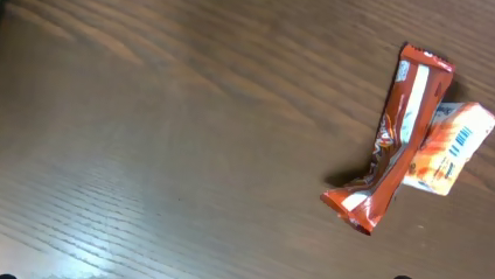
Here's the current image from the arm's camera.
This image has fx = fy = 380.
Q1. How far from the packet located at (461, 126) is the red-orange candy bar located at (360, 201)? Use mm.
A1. 97 mm.

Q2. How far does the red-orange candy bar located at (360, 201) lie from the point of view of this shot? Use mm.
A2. 312 mm.

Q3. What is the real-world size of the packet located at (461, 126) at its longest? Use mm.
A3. 77 mm.

